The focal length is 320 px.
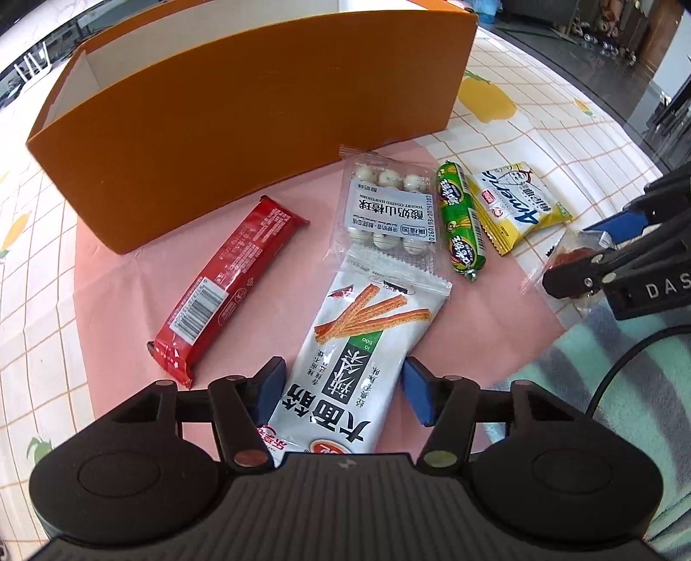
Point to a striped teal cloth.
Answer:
(628, 405)

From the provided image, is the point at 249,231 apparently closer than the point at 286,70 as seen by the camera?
No

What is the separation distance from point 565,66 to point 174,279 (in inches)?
96.22

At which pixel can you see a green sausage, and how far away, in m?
(460,225), 0.186 m

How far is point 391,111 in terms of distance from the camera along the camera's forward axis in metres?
0.21

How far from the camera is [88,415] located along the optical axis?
5.50 inches

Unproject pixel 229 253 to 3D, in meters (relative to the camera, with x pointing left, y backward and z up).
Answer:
(0.067, -0.173, 0.020)

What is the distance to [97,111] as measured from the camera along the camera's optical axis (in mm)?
100

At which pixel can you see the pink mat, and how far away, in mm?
[129, 345], 162 mm

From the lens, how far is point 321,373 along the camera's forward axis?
0.500 ft

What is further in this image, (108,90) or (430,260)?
(430,260)

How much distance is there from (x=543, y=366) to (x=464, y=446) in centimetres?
10.4

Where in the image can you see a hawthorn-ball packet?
[391,207]

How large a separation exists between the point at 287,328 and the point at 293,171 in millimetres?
111

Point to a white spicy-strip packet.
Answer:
[358,340]

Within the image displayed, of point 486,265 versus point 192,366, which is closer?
point 192,366

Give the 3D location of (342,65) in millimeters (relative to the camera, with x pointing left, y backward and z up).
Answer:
(3, -154, 129)

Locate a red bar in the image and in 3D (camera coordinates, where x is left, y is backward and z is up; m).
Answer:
(228, 281), at (0.065, -0.167, 0.004)

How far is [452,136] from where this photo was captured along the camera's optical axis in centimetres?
24.9

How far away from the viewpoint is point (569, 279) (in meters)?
0.14

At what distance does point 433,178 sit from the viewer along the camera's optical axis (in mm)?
212

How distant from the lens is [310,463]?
0.06 meters

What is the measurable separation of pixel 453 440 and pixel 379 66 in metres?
0.20
